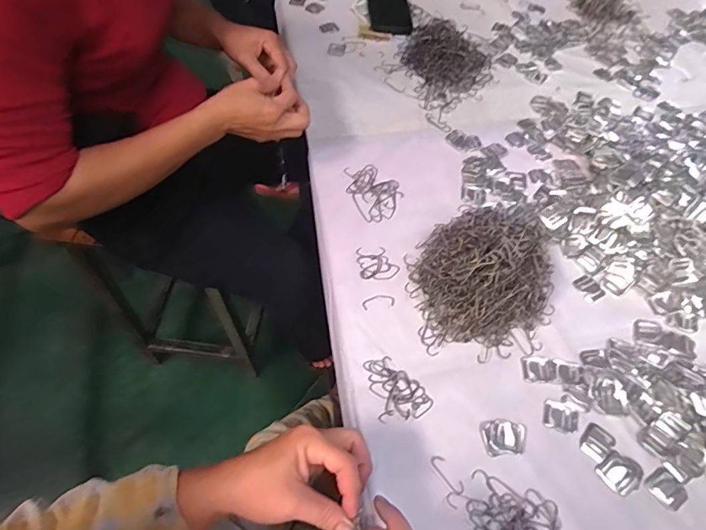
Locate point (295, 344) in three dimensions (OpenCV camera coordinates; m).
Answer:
(-0.161, 0.223, 1.284)

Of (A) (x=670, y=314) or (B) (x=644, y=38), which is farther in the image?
(B) (x=644, y=38)

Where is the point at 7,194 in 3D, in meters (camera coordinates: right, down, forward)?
(-0.342, -0.070, 0.451)

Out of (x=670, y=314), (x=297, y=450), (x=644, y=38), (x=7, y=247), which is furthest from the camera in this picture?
(x=7, y=247)

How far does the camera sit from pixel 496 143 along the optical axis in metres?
0.724

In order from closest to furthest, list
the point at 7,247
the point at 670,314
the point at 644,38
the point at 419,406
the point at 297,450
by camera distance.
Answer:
the point at 297,450 < the point at 419,406 < the point at 670,314 < the point at 644,38 < the point at 7,247

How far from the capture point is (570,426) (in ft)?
1.630

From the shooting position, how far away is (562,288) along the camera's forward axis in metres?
0.598

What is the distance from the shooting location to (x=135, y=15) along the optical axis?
0.506 meters

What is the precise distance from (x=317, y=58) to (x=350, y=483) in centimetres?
71.0

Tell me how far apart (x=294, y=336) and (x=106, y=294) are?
0.560m

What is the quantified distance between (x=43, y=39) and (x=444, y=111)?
22.01 inches

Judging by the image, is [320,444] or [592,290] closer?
[320,444]

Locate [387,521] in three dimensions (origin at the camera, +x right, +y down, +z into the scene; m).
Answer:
(0.025, 0.182, 0.323)

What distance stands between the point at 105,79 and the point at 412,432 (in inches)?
21.20

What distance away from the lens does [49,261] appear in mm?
1525

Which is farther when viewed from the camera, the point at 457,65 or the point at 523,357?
the point at 457,65

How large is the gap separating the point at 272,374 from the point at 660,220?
1027 millimetres

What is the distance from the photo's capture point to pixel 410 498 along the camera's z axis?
1.494ft

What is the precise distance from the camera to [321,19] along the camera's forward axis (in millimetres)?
888

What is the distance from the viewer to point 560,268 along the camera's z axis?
611 mm

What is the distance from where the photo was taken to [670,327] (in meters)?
0.567

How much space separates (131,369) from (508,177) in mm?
1135
